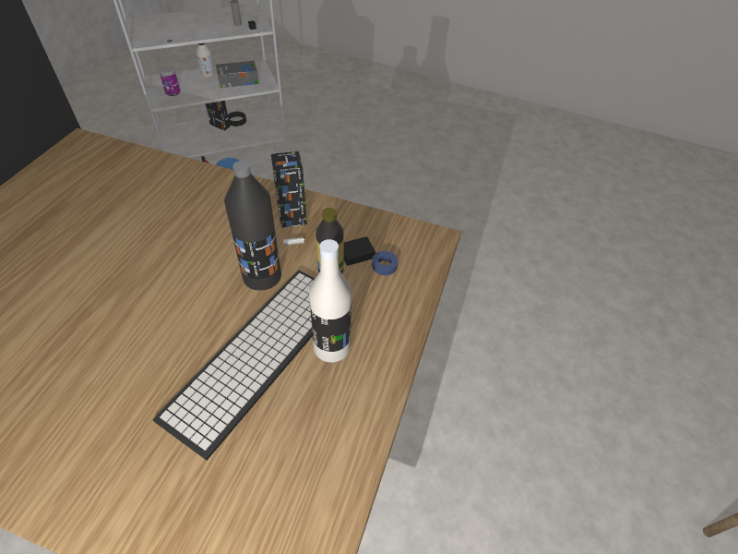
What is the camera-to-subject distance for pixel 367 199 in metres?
2.498

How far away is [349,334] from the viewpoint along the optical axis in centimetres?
96.7

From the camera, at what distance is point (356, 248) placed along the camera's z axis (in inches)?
46.31

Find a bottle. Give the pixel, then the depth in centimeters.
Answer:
(330, 307), 85.9 centimeters

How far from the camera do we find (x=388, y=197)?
2.519m

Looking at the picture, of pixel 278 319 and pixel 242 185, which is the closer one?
pixel 242 185

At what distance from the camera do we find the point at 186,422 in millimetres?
891

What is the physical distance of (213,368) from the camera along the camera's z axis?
96.2 cm

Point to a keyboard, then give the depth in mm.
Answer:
(241,370), 962 mm

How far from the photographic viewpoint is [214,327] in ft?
3.425

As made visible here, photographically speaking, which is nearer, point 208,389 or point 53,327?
point 208,389

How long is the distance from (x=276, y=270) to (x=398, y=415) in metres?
0.414

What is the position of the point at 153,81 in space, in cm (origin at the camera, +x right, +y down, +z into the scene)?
(-94.7, -85.8, 217.2)

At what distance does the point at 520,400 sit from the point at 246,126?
176.5 centimetres

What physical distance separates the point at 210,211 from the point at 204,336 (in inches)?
15.09

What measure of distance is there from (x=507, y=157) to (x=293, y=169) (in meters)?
1.963

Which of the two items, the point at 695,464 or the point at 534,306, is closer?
the point at 695,464

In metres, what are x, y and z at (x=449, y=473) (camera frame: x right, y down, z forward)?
(0.268, 0.650, 1.639)

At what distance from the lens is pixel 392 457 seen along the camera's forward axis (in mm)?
1664
